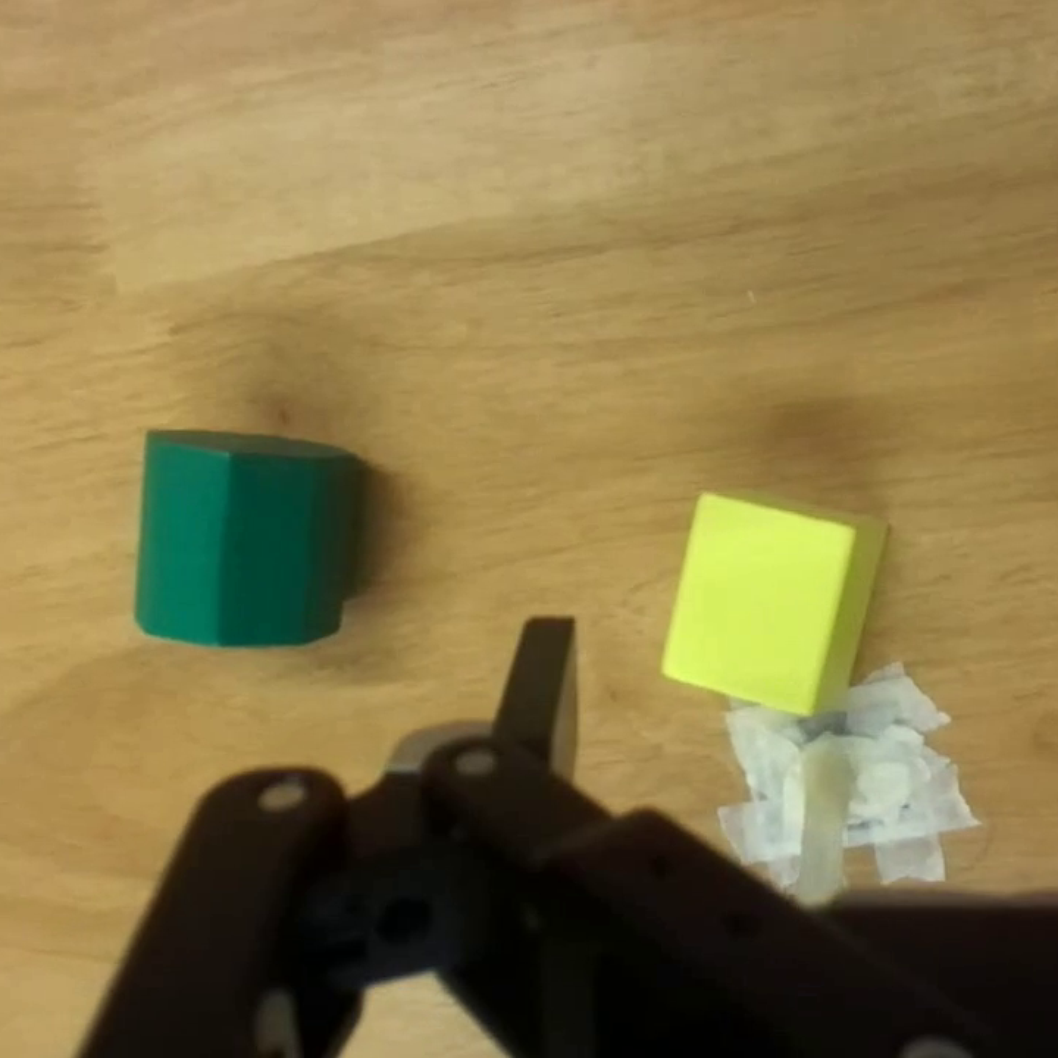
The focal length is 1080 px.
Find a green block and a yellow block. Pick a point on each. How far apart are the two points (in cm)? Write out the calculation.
Green block: pixel (243, 540), depth ≈ 19.9 cm
Yellow block: pixel (760, 601), depth ≈ 18.5 cm
Offset in the image plane ≈ 9.5 cm
Depth offset = 19.9 − 18.5 = 1.4 cm
Straight-line distance = √(offset in the image plane² + depth offset²) = √(9.5² + 1.4²) = 9.6 cm
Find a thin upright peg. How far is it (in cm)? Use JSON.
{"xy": [822, 823], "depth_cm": 21.1}
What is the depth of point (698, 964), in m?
0.080
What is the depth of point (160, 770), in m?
0.249
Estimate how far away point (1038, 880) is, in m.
0.210
